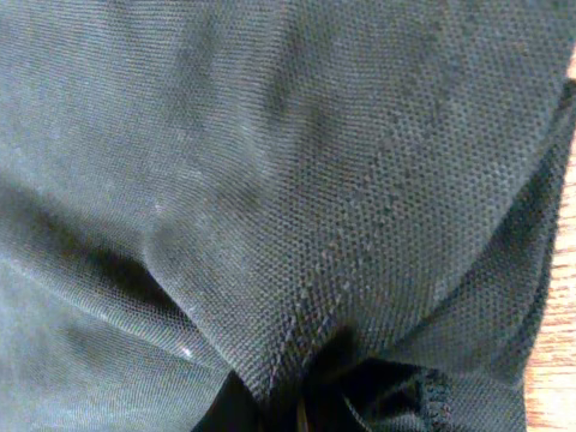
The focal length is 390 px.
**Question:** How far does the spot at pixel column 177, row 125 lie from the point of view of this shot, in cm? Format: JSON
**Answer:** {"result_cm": 10.6}

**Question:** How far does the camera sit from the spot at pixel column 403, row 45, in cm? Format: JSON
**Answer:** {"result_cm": 7.7}

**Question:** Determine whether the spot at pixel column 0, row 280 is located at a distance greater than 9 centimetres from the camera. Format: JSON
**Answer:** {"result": true}

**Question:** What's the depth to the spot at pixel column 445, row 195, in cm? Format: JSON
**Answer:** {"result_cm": 7.7}

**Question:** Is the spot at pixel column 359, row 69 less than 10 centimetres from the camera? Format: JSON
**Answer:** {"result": true}

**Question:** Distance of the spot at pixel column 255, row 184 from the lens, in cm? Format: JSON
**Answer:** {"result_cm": 9.7}

